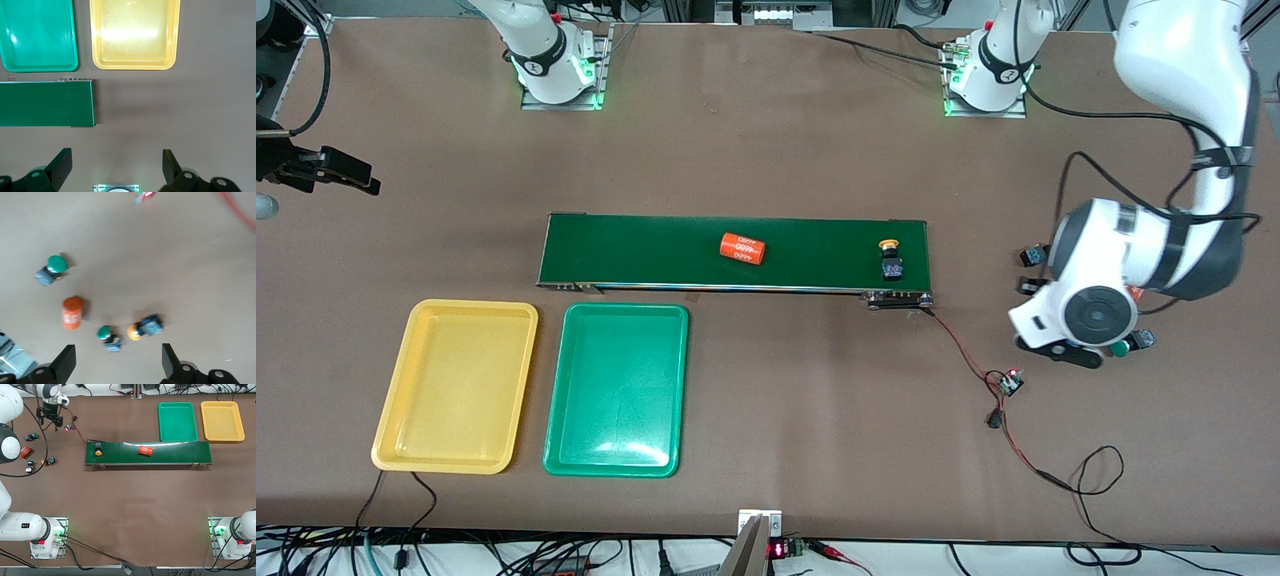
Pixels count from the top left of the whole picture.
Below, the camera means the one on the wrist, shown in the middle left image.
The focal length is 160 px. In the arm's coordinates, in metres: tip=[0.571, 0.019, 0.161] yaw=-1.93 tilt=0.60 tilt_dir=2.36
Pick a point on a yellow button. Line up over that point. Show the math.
Yellow button: at (145, 326)
Going straight down, the gripper lands at: (147, 271)
Offset right in the image ~ 0.006 m
Offset up in the image ~ -0.124 m
Image right, in the arm's axes = (cos(yaw), sin(yaw)) = (cos(-1.93), sin(-1.93)) = (-0.352, -0.936)
Image up, in the arm's axes = (-sin(yaw), cos(yaw)) = (0.936, -0.352)
Move = offset right * image right + offset up * image up = 0.006 * (-0.352, -0.936) + (-0.124) * (0.936, -0.352) = (-0.118, 0.038) m
New position = tip + move = (0.571, 0.019) + (-0.118, 0.038) = (0.453, 0.057) m
Distance to move = sqrt((-0.118)**2 + 0.038**2) = 0.124 m
Lined up before moving (within 0.02 m)? 0.124 >= 0.02, so no
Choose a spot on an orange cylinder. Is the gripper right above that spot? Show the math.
Orange cylinder: at (72, 313)
Going straight down, the gripper lands at: (147, 271)
Offset right in the image ~ -0.167 m
Offset up in the image ~ -0.111 m
Image right, in the arm's axes = (cos(yaw), sin(yaw)) = (cos(-1.93), sin(-1.93)) = (-0.352, -0.936)
Image up, in the arm's axes = (-sin(yaw), cos(yaw)) = (0.936, -0.352)
Move = offset right * image right + offset up * image up = -0.167 * (-0.352, -0.936) + (-0.111) * (0.936, -0.352) = (-0.045, 0.195) m
New position = tip + move = (0.571, 0.019) + (-0.045, 0.195) = (0.526, 0.214) m
Distance to move = sqrt((-0.045)**2 + 0.195**2) = 0.200 m
Lined up (within 0.02 m)? 0.200 >= 0.02, so no
